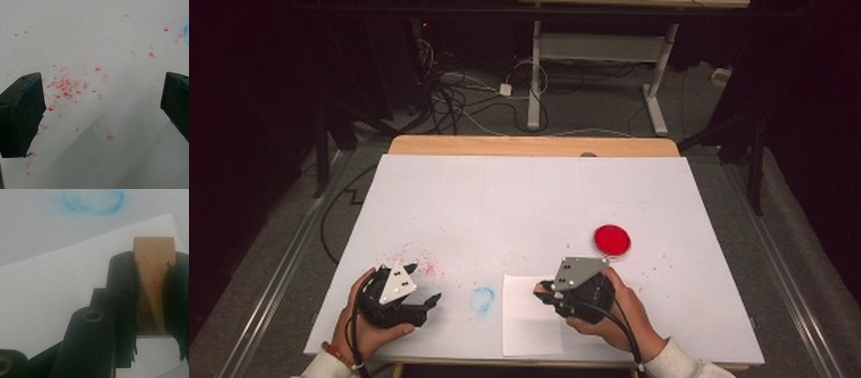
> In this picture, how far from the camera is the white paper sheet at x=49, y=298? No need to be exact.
Looks like 18 centimeters.
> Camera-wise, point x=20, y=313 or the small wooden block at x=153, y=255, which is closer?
It looks like the small wooden block at x=153, y=255 is nearer.
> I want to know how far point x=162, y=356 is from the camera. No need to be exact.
Roughly 16 centimeters from the viewpoint.
